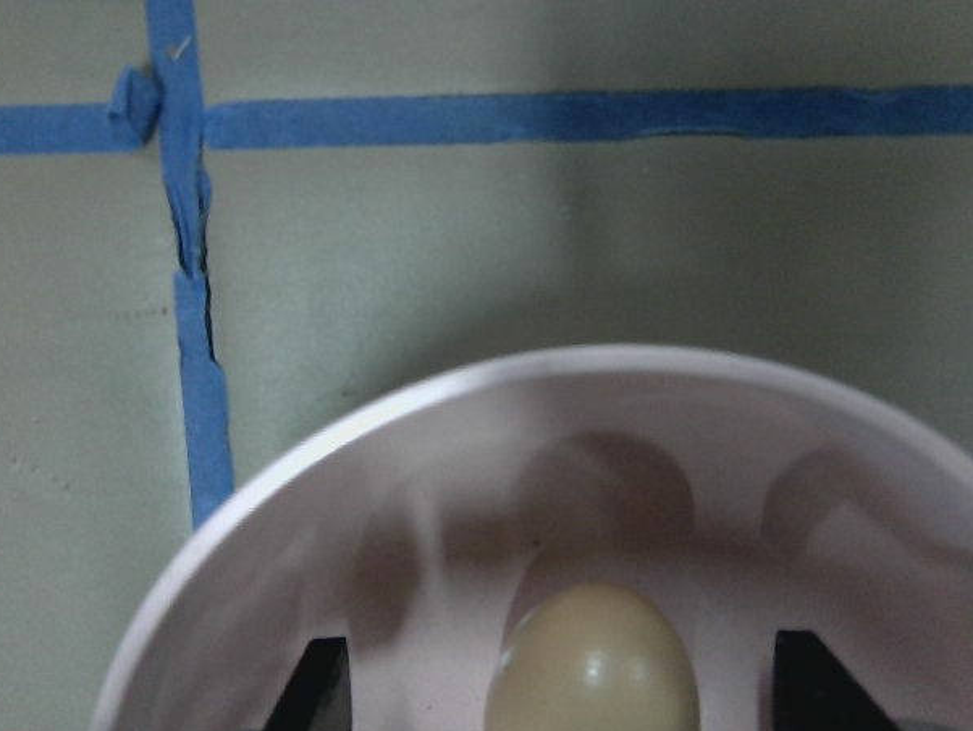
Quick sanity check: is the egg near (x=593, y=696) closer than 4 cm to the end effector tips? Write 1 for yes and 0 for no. 1
